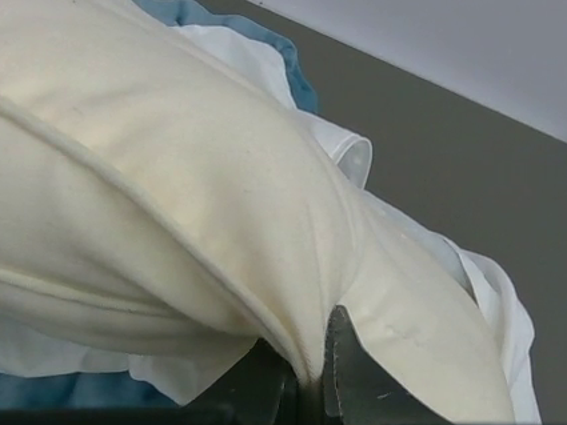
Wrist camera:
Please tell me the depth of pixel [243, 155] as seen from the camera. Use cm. 15.3 centimeters
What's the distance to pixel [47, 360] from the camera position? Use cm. 30.1 centimeters
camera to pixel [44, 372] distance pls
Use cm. 30.0 centimeters
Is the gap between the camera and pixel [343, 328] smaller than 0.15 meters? yep
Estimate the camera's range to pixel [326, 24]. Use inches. 23.5 inches
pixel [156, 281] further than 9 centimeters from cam yep
